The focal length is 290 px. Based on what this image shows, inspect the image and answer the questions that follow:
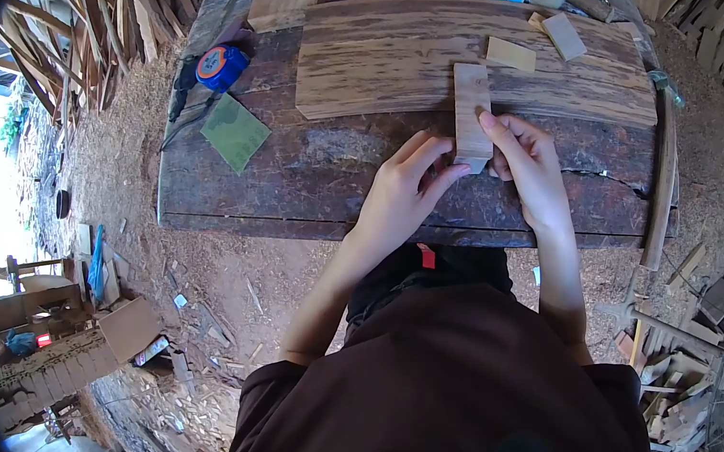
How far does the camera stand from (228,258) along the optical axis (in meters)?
1.307

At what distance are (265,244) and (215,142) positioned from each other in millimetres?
988

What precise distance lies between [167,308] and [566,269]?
1807mm

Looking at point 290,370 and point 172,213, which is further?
point 172,213

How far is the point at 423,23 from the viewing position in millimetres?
261

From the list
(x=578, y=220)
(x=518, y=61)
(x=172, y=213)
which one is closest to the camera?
(x=518, y=61)

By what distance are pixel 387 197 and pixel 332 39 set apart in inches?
7.57

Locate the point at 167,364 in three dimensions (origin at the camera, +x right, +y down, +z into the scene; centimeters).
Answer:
(-125.5, 85.0, 138.6)

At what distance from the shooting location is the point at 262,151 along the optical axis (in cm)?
33.6

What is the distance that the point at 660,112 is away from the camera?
237 mm

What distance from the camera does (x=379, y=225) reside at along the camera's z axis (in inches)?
10.69

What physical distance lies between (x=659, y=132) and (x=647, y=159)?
2.16 inches

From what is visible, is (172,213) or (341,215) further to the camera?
(172,213)

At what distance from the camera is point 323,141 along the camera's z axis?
33.2cm

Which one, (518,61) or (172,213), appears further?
(172,213)

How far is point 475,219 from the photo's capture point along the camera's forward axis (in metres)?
0.305

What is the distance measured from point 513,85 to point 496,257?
36.3 cm

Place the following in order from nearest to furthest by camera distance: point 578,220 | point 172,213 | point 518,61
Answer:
point 518,61 < point 578,220 < point 172,213

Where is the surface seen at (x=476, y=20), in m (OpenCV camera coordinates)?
(0.121, -0.234, 0.252)

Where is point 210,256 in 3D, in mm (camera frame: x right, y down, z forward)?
(-764, 151, 1325)

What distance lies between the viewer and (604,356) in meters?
1.058

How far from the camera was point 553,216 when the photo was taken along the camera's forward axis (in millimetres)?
224

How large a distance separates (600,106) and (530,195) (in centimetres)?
17.3
